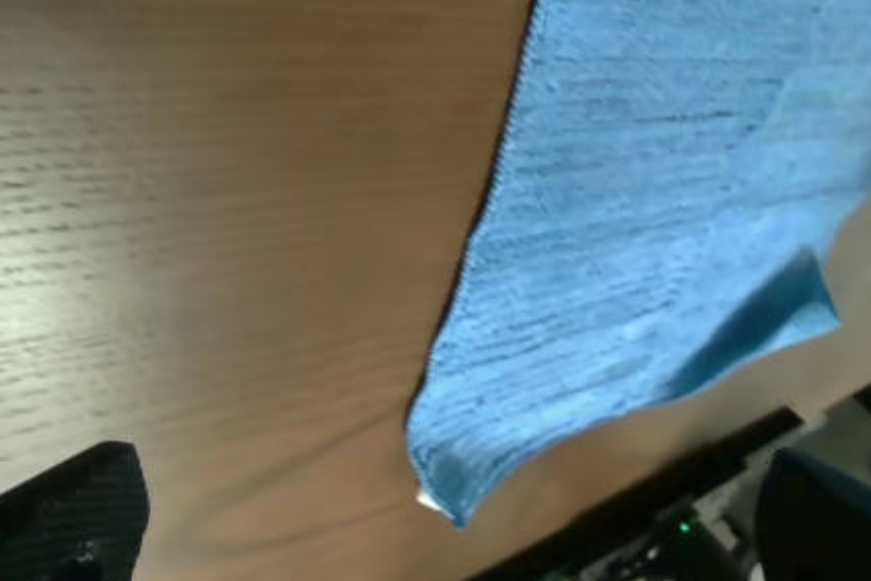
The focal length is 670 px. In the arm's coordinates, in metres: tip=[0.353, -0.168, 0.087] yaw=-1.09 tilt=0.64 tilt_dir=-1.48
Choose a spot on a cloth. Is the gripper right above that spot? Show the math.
Cloth: pixel (764, 33)
Spot straight below the gripper: (208, 165)
Offset right in the picture: about 0.210 m
Offset up in the picture: about -0.011 m (measured in the arm's xy plane; from this camera angle, the point appears above the landing spot)
Picture right, in the arm's axes = (cos(yaw), sin(yaw)) = (cos(-1.09), sin(-1.09)) = (0.462, -0.887)
Picture up, in the arm's axes = (-sin(yaw), cos(yaw)) = (0.887, 0.462)
Move = offset right * picture right + offset up * picture up = 0.210 * (0.462, -0.887) + (-0.011) * (0.887, 0.462) = (0.087, -0.191) m
Goal = tip + move = (0.353, -0.168) + (0.087, -0.191) = (0.440, -0.359) m
Distance to move = sqrt(0.087^2 + (-0.191)^2) = 0.210 m
Lined up (within 0.02 m)? 0.210 >= 0.02, so no
